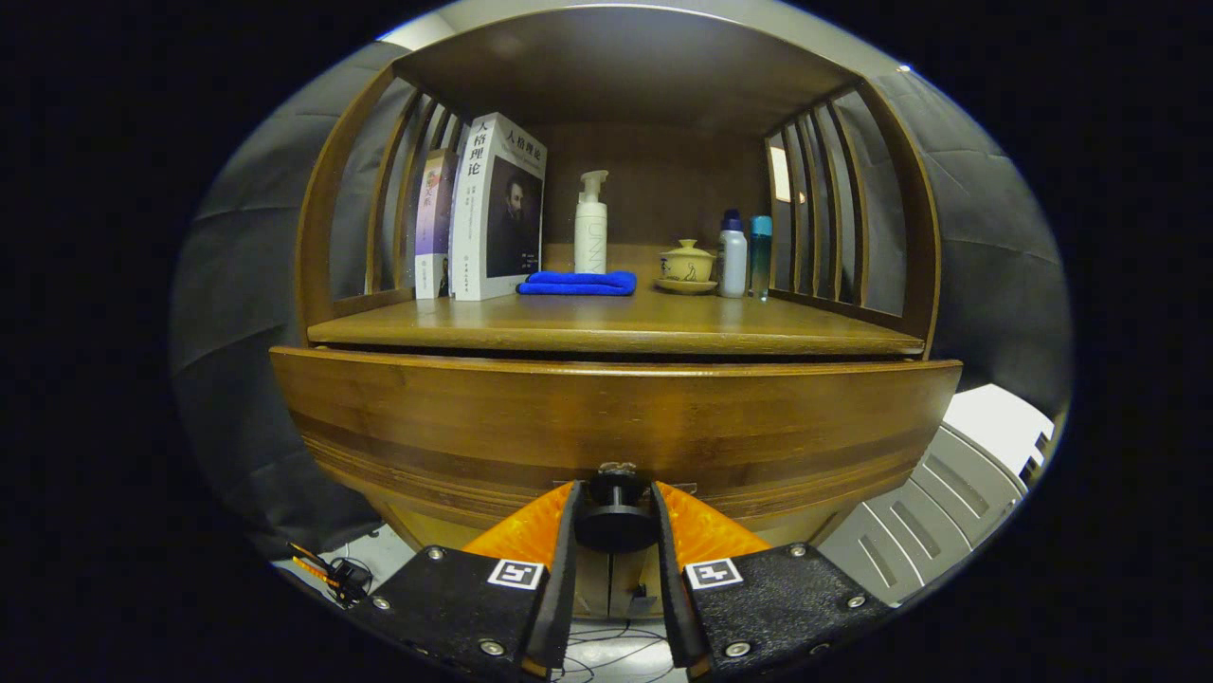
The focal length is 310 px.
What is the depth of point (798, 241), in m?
0.376
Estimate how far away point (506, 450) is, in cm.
13.9
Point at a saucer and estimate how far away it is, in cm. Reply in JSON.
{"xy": [688, 287], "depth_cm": 38.2}
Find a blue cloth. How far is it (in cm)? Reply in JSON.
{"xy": [545, 283], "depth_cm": 35.6}
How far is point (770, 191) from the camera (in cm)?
42.6
